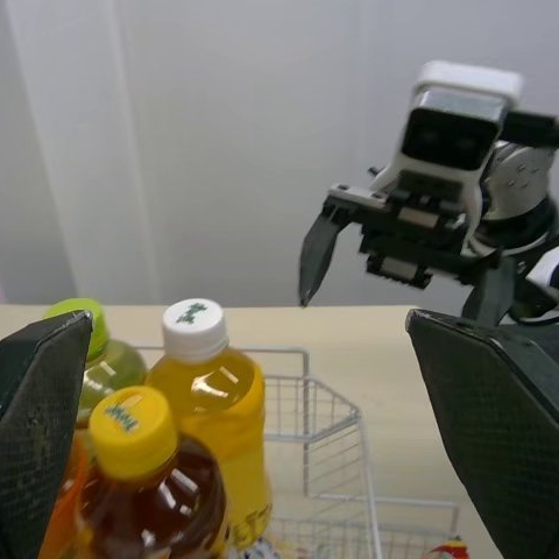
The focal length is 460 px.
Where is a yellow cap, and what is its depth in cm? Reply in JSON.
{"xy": [133, 427], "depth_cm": 16.3}
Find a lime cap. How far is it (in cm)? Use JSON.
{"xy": [101, 337], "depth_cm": 23.4}
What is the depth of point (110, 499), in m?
0.174
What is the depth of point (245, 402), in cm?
22.1
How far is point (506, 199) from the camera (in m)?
0.285
